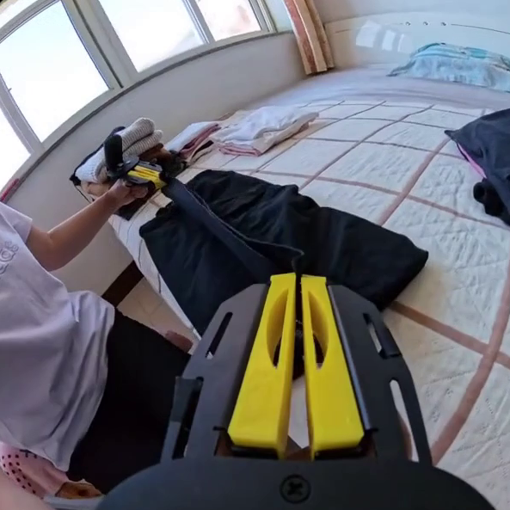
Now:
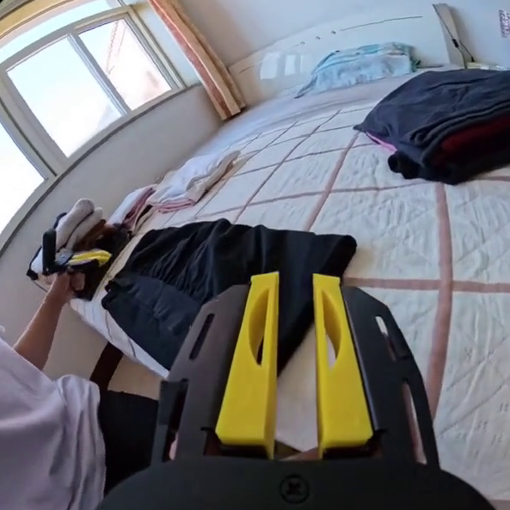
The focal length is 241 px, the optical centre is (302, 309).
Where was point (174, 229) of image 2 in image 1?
[231, 174]
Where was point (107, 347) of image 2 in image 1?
[132, 266]
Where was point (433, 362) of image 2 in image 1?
[452, 423]
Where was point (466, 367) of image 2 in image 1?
[477, 439]
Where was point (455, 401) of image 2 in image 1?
[455, 464]
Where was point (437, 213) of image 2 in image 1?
[507, 269]
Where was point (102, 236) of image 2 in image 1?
[156, 160]
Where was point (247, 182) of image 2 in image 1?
[319, 151]
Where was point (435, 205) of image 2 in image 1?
[507, 259]
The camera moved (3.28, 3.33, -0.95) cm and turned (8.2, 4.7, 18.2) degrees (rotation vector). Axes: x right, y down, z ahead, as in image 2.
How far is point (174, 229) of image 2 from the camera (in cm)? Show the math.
Same point in image 1: (231, 174)
Lens distortion: too large to triangulate
Depth by eye ~ 50.1 cm
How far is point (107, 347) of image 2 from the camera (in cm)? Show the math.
Same point in image 1: (132, 266)
Lens distortion: too large to triangulate
Depth by eye ~ 137.2 cm
